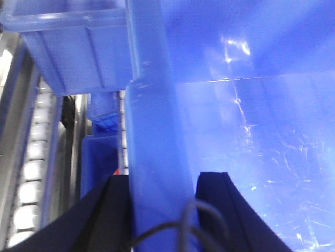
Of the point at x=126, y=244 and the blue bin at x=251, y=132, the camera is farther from the blue bin at x=251, y=132.
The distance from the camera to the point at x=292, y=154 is 28.9 centimeters.
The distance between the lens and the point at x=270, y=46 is 27.9 centimeters.
